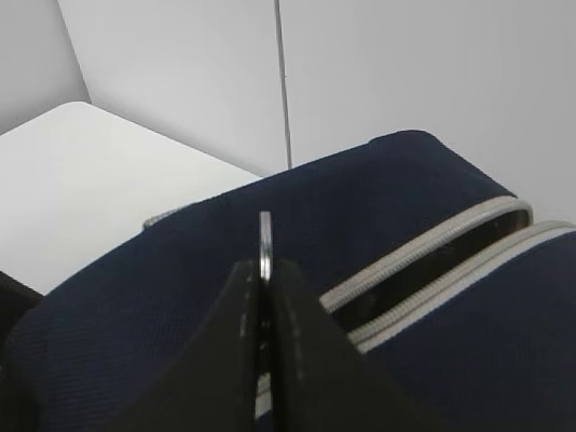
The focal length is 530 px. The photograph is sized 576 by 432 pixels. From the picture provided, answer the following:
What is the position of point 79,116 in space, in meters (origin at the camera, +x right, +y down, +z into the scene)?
(-0.304, -0.145, 0.758)

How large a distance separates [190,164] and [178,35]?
0.497 feet

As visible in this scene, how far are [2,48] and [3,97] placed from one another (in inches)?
2.86

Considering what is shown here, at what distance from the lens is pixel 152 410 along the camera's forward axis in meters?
0.067

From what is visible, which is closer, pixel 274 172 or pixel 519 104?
pixel 519 104

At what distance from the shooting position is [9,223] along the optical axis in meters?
0.580

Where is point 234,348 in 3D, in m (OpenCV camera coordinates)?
(-0.008, 0.020, 0.083)

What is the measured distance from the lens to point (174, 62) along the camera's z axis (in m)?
0.610

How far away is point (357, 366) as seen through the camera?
0.079 meters

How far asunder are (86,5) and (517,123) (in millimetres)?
565

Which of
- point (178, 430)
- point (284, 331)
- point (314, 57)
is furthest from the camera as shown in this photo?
point (314, 57)

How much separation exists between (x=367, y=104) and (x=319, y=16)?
8.2cm

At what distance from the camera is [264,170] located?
60.3 cm

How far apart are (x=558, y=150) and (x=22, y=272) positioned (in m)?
0.478

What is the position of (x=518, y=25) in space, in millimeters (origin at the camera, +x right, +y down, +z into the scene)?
(143, -119, 331)

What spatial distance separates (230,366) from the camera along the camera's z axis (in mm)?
78

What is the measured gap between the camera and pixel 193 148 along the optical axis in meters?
0.689

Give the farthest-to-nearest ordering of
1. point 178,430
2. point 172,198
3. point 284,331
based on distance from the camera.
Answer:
point 172,198
point 284,331
point 178,430

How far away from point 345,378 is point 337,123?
1.391 feet

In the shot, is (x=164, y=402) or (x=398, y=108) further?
(x=398, y=108)

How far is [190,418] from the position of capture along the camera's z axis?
0.214ft

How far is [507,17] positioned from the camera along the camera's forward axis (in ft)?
1.091

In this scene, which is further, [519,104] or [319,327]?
[519,104]
